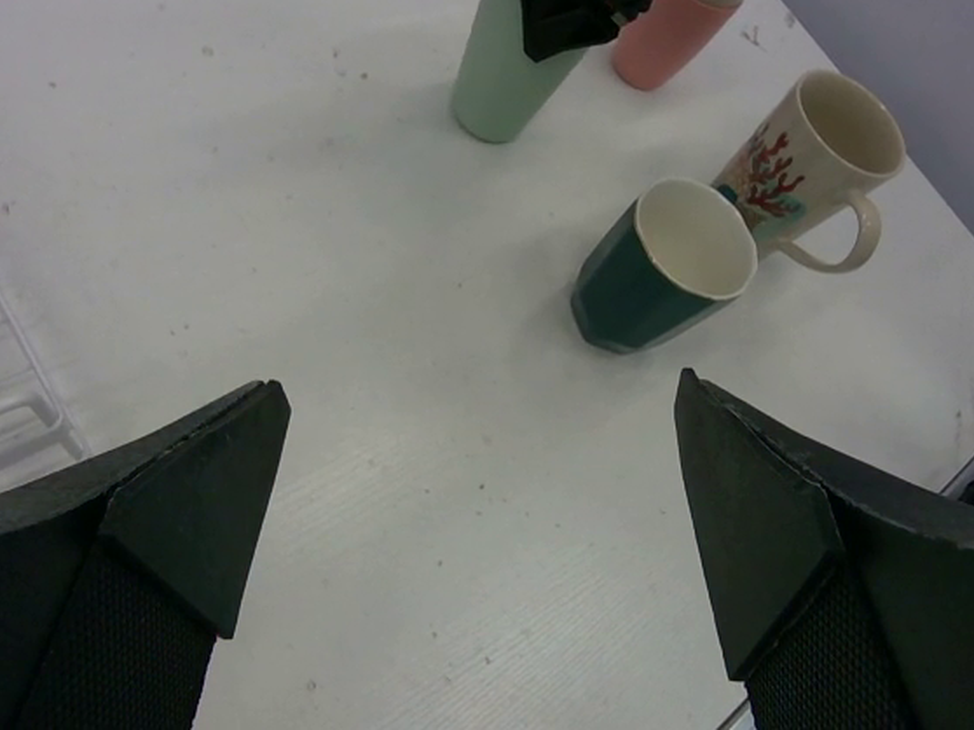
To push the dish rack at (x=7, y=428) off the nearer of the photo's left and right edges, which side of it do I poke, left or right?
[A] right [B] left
A
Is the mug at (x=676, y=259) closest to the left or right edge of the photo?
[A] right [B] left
A
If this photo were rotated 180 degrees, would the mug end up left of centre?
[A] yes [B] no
A
